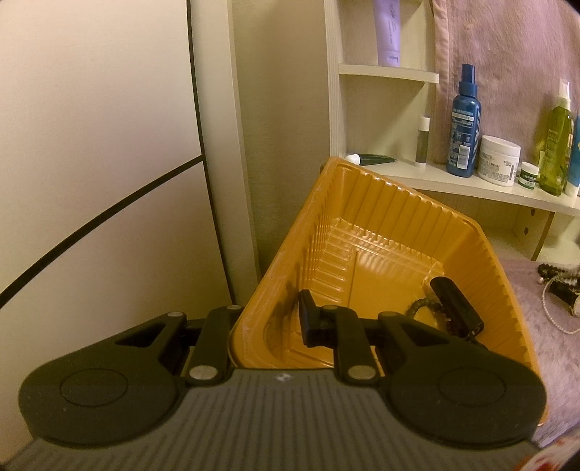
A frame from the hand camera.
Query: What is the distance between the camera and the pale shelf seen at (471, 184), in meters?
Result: The camera is 0.285 meters from the pale shelf seen at (471, 184).
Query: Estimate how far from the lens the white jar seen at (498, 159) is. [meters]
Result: Roughly 0.269 meters.
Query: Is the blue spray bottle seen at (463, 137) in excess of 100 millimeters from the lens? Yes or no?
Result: Yes.
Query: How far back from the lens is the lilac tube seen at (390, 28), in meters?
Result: Roughly 0.239 meters.
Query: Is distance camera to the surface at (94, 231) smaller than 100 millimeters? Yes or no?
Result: No.
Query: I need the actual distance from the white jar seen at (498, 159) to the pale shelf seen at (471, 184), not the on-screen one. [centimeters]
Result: Straight line: 5.9 centimeters.
